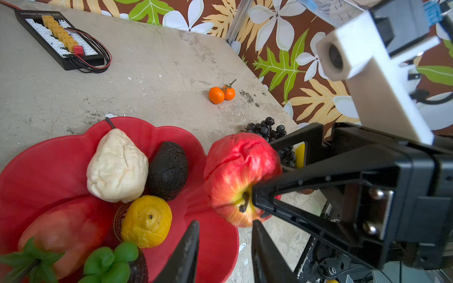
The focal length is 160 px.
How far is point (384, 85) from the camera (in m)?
0.100
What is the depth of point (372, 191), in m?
0.086
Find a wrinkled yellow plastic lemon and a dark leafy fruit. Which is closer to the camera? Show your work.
Wrinkled yellow plastic lemon: pixel (147, 222), depth ≈ 17.5 cm
Dark leafy fruit: pixel (169, 164), depth ≈ 21.9 cm
Depths: 17.5 < 21.9
Answer: wrinkled yellow plastic lemon
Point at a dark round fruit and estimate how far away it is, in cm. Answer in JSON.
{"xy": [269, 120], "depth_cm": 39.7}
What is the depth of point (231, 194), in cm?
11.3
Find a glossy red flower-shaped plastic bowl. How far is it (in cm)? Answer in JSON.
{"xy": [43, 178], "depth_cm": 16.7}
